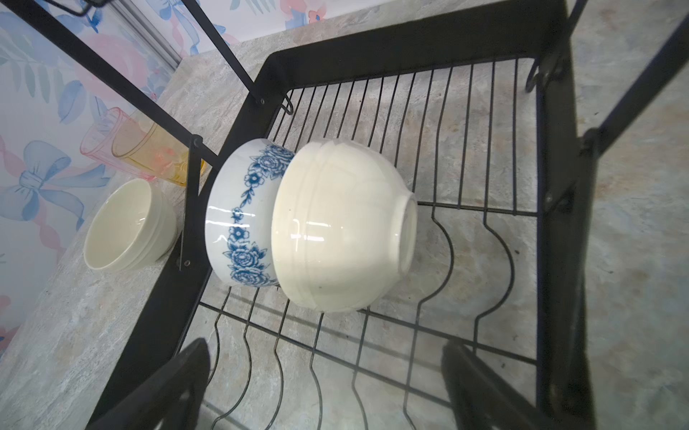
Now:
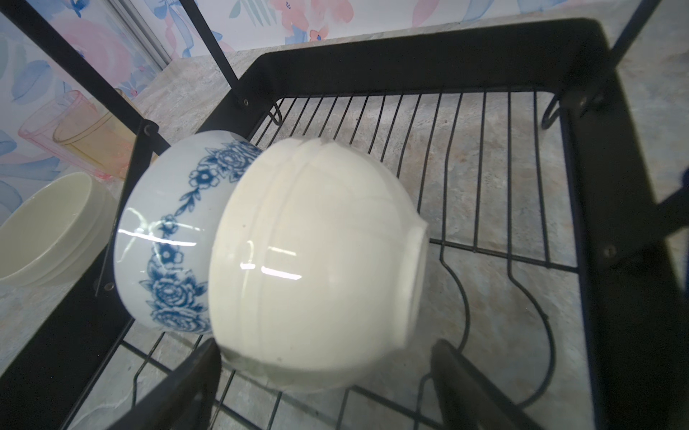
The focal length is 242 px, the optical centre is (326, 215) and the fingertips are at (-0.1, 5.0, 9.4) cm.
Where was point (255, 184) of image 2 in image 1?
[293, 181]
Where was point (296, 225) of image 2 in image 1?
[323, 206]
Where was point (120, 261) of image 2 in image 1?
[209, 241]
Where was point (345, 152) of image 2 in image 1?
[351, 150]
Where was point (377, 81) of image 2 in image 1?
[375, 65]
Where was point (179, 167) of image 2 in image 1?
[236, 174]
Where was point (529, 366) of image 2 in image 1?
[501, 289]
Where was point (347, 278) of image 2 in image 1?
[358, 236]
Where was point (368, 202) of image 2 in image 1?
[368, 184]
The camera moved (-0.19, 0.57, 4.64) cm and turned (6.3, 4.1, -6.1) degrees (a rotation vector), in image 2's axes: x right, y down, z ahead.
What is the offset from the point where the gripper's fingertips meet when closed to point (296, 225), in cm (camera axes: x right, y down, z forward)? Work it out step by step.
In image 1: (323, 206)
Lens distortion: small
Corrected for the turn = (323, 206) rotated by (-6.3, -4.1, 6.1) degrees = (305, 231)
Shift in x = 305 − 296 = 9 px, too small to triangulate
Depth ≈ 7.7 cm
Right of the camera = (x − centre x) × depth ÷ focal length = (296 − 326) × 7.7 ÷ 242 = -1.0 cm
Down from the camera = (y − centre y) × depth ÷ focal length = (225 − 215) × 7.7 ÷ 242 = 0.3 cm
Offset = (right, down, depth) − fingertips = (-1.0, 0.3, 7.7) − (-0.1, 5.0, 9.4) = (-0.9, -4.7, -1.7) cm
Between the fingers? no
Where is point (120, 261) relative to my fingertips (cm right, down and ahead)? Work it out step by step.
In image 1: (209, 241)
Lens distortion: small
Corrected for the turn = (209, 241) rotated by (-6.3, -4.1, 6.1) degrees = (181, 256)
Shift in x = 181 − 120 = 61 px
Pixels from centre = 181 − 326 = -145 px
Depth = (focal length × move right − pixels from centre × move ahead) ÷ shift = (242 × (-0.19) − (-145) × 4.64) ÷ 61 = (-45.98 − (-672.8)) ÷ 61 = 626.82 ÷ 61 = 10.3 cm
Right of the camera ≈ -8.8 cm
Down from the camera ≈ 1.8 cm
Offset = (right, down, depth) − fingertips = (-8.8, 1.8, 10.3) − (-0.1, 5.0, 9.4) = (-8.7, -3.2, 0.9) cm
Between the fingers? no
